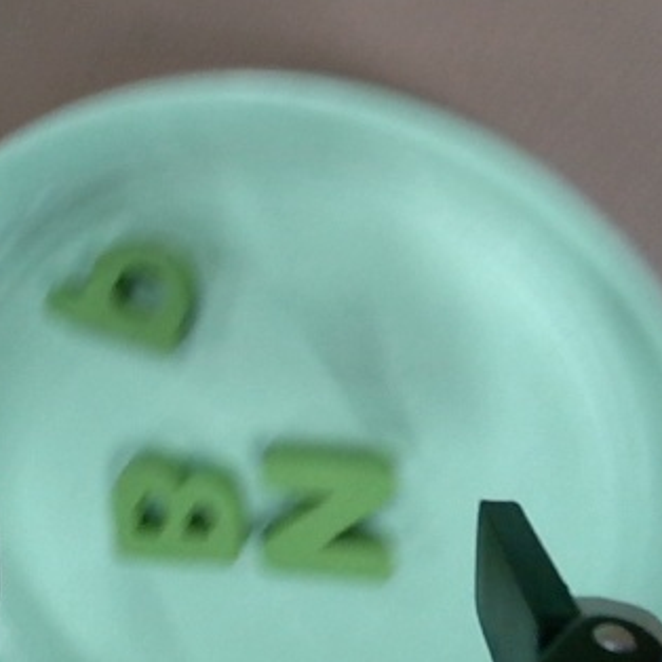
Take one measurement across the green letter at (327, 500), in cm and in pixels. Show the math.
Real span ≈ 2.8 cm
Edges: (326, 573), (329, 450)
Apparent span = √((329 - 326)² + (573 - 450)²) = 123 px
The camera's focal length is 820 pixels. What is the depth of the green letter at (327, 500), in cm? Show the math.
Depth = focal length × real span / apparent span = 820 × 2.8 / 123 = 18.7 cm
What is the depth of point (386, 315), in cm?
18.2
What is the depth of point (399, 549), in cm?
19.1
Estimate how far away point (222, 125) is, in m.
0.166
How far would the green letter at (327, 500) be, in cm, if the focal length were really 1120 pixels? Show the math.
Depth = focal length × real span / apparent span = 1120 × 2.8 / 123 = 25.5 cm
